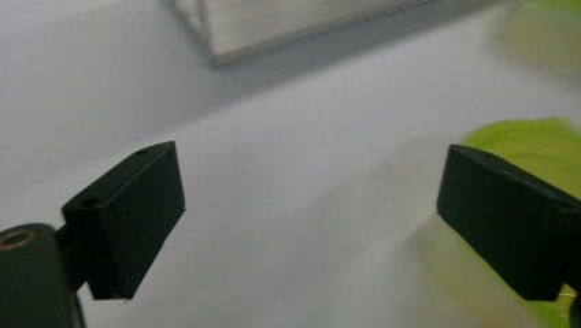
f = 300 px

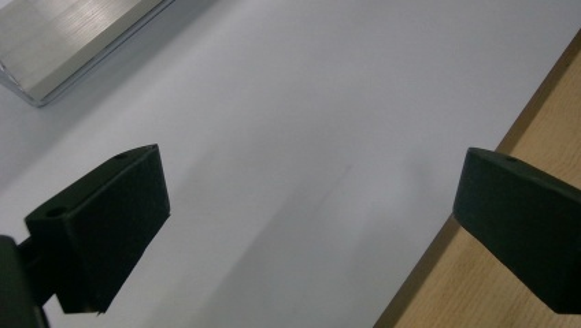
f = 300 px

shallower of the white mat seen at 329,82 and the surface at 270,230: the surface at 270,230
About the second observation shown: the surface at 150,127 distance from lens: 179 mm
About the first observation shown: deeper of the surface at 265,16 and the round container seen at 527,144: the surface at 265,16
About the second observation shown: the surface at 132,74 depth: 208 mm
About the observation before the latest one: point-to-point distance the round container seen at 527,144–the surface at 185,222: 249 mm
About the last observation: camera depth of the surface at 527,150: 139 mm
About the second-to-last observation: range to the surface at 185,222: 174 mm
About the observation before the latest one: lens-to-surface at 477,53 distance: 288 mm
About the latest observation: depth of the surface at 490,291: 116 mm
